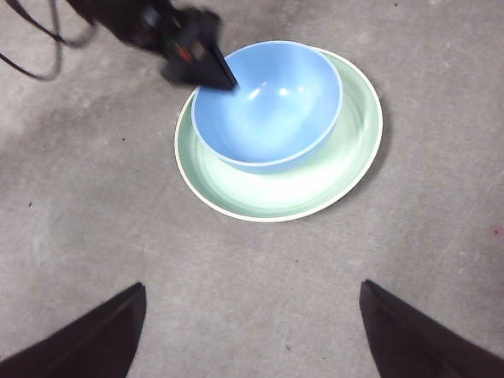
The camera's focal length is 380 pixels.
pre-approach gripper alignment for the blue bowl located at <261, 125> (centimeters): 0.9 right, 0.1 up
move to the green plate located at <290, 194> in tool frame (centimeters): 3.5 right, 5.2 down, 23.2 forward
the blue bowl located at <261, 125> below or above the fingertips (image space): above
